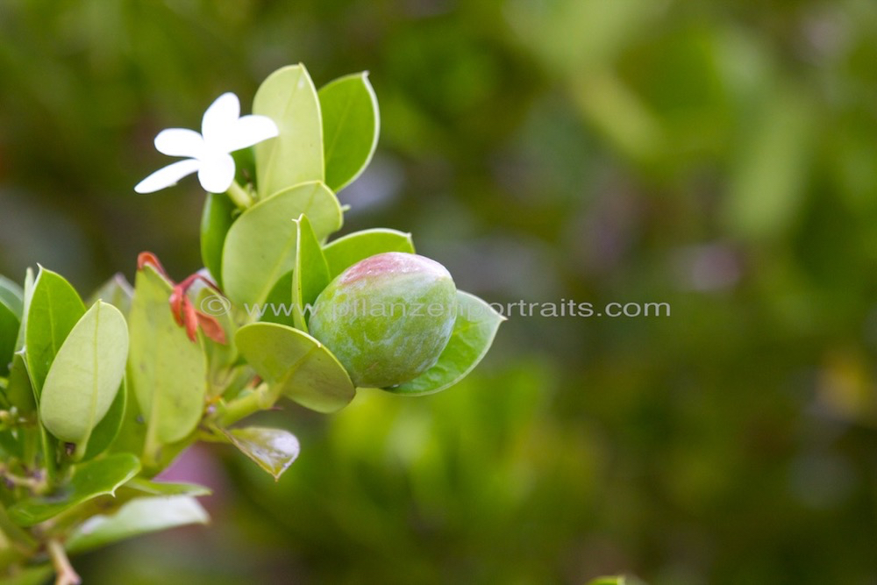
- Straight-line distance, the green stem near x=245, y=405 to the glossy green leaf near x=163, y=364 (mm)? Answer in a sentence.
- The straight-line distance between the green stem near x=245, y=405 and the glossy green leaf near x=163, y=364 is 23 mm.
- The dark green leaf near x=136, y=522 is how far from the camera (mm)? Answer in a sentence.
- The dark green leaf near x=136, y=522 lies at roughly 376 mm from the camera.
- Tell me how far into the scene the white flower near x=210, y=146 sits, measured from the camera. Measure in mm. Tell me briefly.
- The white flower near x=210, y=146 sits 323 mm from the camera.
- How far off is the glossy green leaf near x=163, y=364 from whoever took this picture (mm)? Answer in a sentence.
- The depth of the glossy green leaf near x=163, y=364 is 337 mm.
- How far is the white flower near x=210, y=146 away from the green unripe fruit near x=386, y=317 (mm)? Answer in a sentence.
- The estimated distance from the green unripe fruit near x=386, y=317 to the white flower near x=210, y=146 is 59 mm.
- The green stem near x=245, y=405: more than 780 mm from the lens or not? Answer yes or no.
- No.
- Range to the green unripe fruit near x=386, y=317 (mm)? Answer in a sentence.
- The distance between the camera and the green unripe fruit near x=386, y=317 comes out to 306 mm.
